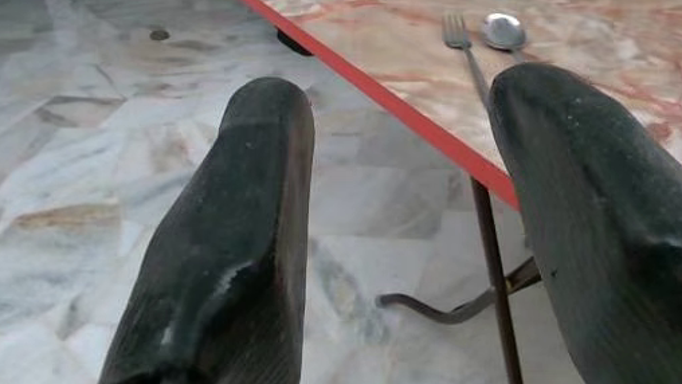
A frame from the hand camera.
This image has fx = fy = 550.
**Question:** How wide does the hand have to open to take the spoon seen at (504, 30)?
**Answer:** approximately 4.0 centimeters

